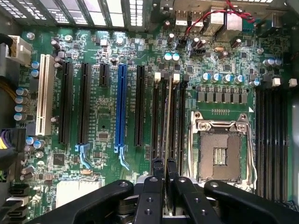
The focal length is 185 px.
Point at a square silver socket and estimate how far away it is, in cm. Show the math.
Position in the image: (219, 153)
Edges: (200, 155), (238, 156)
Size in the image = √((238 - 200)² + (156 - 155)²) = 38 px
Physical size ≈ 4.6 cm
Depth = focal length × physical size / size in the image = 185 × 4.6 / 38 = 22.4 cm
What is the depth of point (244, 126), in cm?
21.0
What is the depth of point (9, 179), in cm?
17.6
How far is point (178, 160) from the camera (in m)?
0.206
